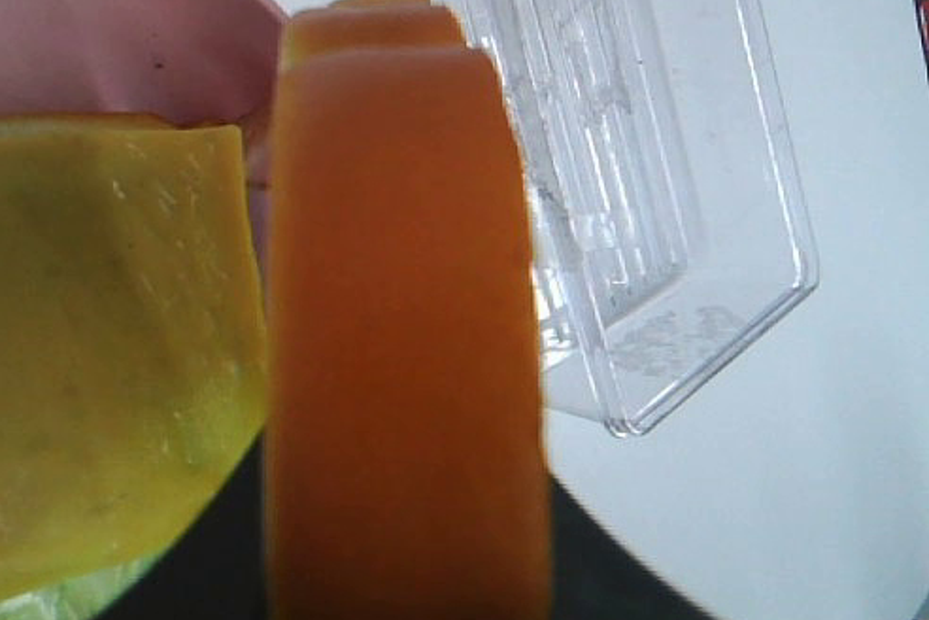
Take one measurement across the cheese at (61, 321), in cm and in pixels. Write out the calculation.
True span ~ 8.6 cm
Edge pixels: (38, 136), (92, 567)
Span in the image = sqrt((92 - 38)**2 + (567 - 136)**2) = 434 px
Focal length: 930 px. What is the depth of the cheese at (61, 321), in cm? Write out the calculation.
Distance = focal length * true span / span in the image = 930 * 8.6 / 434 = 18.4 cm
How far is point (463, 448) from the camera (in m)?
0.064
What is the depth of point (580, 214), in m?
0.344
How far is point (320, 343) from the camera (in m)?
0.064
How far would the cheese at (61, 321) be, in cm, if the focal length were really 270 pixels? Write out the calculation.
Distance = focal length * true span / span in the image = 270 * 8.6 / 434 = 5.4 cm
